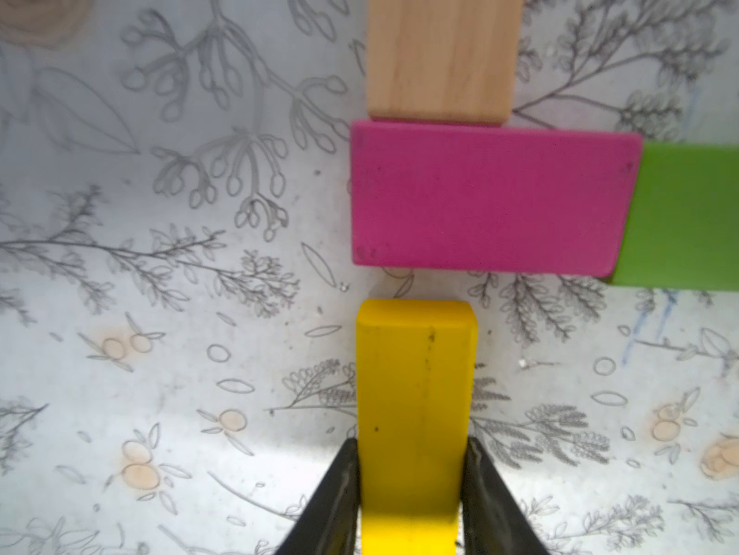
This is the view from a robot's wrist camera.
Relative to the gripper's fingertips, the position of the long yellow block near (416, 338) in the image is higher.
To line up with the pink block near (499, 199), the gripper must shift right.
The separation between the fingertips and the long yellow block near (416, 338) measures 4.2cm.
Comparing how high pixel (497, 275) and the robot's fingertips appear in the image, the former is higher.
